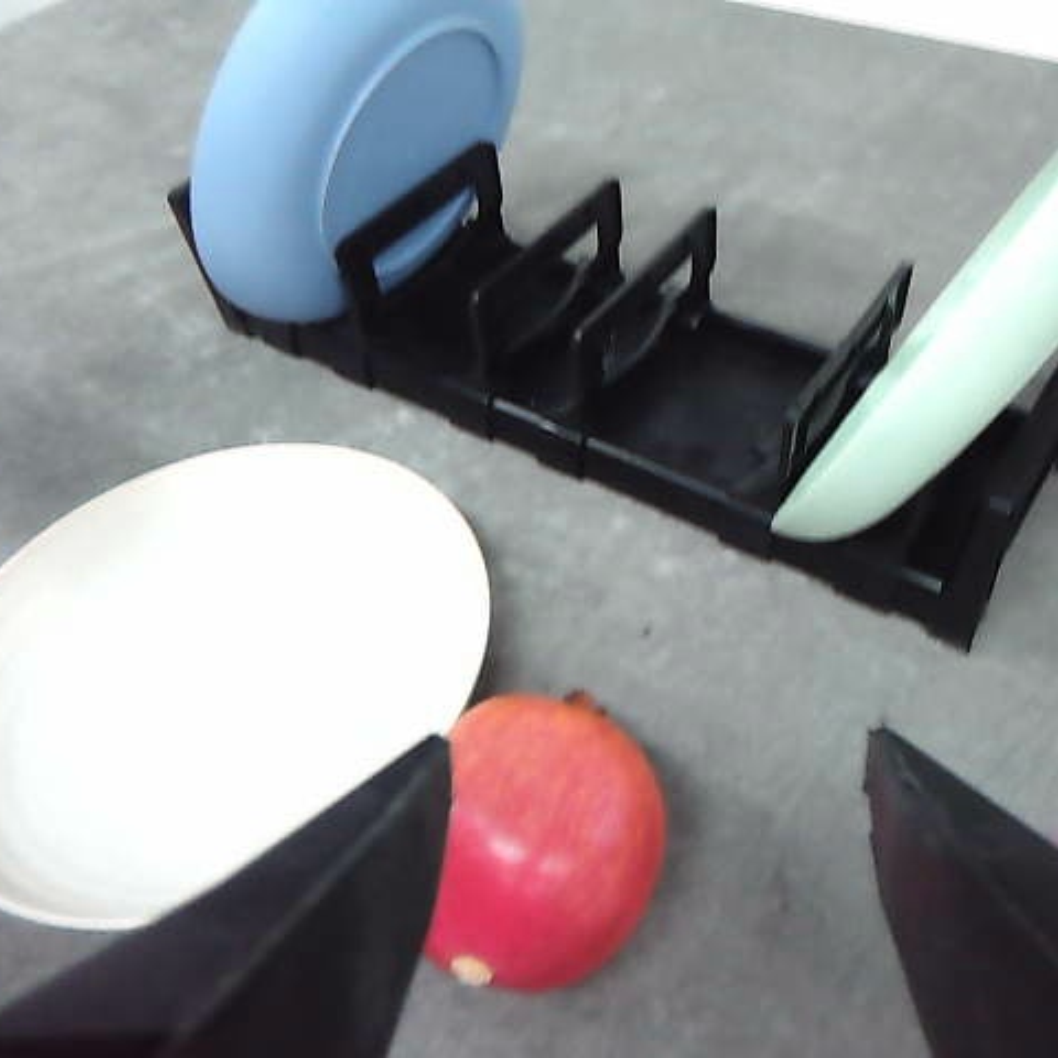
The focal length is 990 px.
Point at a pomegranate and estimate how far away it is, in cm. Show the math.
Location: (556, 843)
Edges: (534, 989), (568, 695)
Span in pixels = sqrt((568 - 534)**2 + (989 - 695)**2) = 296 px
Physical span ~ 7.8 cm
Depth = focal length * physical span / span in pixels = 990 * 7.8 / 296 = 26.1 cm
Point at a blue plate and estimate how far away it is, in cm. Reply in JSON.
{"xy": [340, 100], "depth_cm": 37.2}
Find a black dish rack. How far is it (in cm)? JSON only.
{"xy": [664, 397], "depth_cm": 45.6}
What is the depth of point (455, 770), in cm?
26.8
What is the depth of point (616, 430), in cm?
44.0
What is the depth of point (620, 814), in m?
0.268
